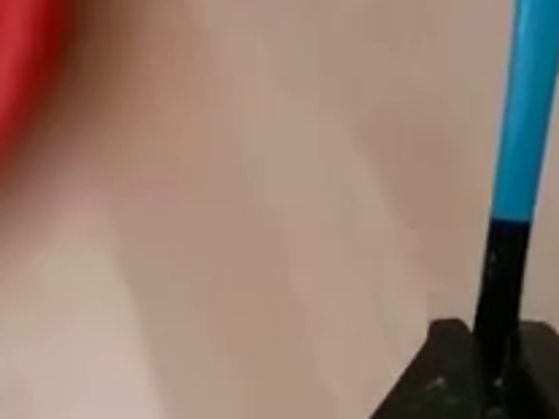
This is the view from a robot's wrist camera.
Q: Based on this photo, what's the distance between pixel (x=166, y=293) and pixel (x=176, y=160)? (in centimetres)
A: 3.0 centimetres.
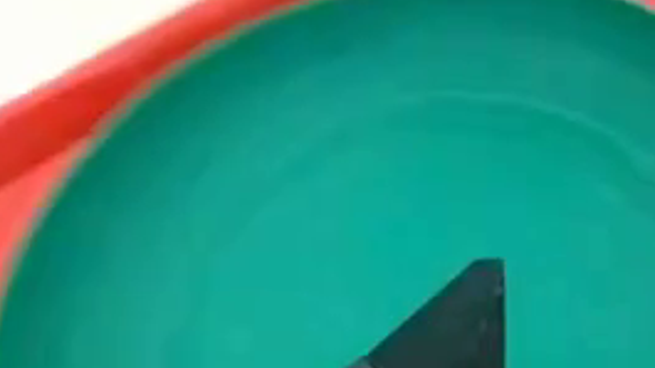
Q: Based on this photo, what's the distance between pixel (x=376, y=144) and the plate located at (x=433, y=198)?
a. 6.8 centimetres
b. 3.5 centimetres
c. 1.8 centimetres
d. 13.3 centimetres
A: b.
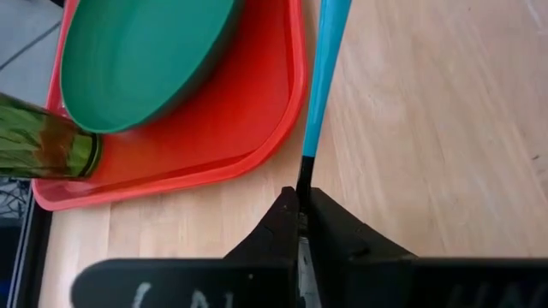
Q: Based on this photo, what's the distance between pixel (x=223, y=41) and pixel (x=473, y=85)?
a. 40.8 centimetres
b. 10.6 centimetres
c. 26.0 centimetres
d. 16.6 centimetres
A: d.
